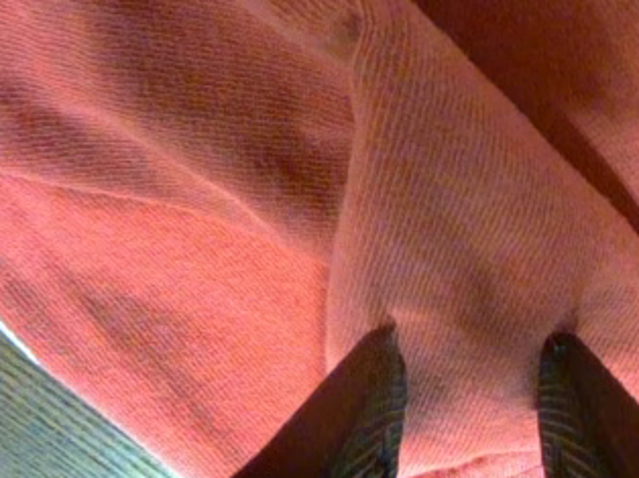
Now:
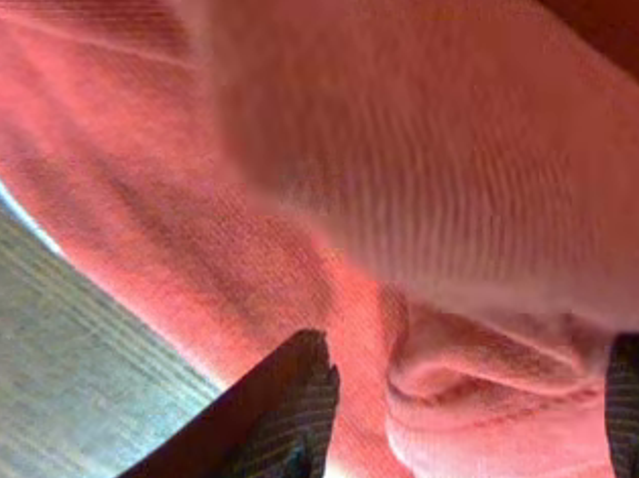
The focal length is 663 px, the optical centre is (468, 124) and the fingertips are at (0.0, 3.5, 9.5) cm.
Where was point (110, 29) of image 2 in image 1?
[89, 175]
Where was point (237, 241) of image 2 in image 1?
[187, 344]
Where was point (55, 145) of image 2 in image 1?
[35, 269]
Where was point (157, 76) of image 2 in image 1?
[124, 211]
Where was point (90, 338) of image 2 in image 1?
[54, 435]
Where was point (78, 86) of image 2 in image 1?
[57, 222]
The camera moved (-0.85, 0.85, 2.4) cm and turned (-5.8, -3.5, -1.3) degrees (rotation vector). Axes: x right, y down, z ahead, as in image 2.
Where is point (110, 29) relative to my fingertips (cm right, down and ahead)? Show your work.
In image 1: (89, 175)
Lens distortion: small
Without the rotation = (89, 175) rotated by (5.8, 3.5, 1.3) degrees = (141, 99)
Shift in y = 99 − 29 = 70 px
Pixels from centre = 99 − 124 = -25 px
Depth = (focal length × move down − pixels from centre × move ahead) / shift = (663 × 0.85 − (-25) × 2.4) / 70 = (563.55 − (-60)) / 70 = 623.55 / 70 = 8.9 cm
Right of the camera = (x − centre x) × depth / focal length = (110 − 468) × 8.9 / 663 = -4.8 cm
Down from the camera = (y − centre y) × depth / focal length = (29 − 124) × 8.9 / 663 = -1.3 cm
From the fingertips = (right, down, depth) − fingertips = (-4.8, -1.3, 8.9) − (0.0, 3.5, 9.5) = (-4.8, -4.8, -0.6) cm
Between the fingers? no
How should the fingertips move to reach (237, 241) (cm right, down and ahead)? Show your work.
In image 1: (187, 344)
Lens distortion: small, but the parallax is too slight for a reliable depth
Estimated depth ≈ 9.6 cm
Right of the camera = (x − centre x) × depth / focal length = (237 − 468) × 9.6 / 663 = -3.3 cm
Down from the camera = (y − centre y) × depth / focal length = (241 − 124) × 9.6 / 663 = 1.7 cm
From the fingertips = (right, down, depth) − fingertips = (-3.3, 1.7, 9.6) − (0.0, 3.5, 9.5) = (-3.3, -1.8, 0.1) cm
Between the fingers? maybe
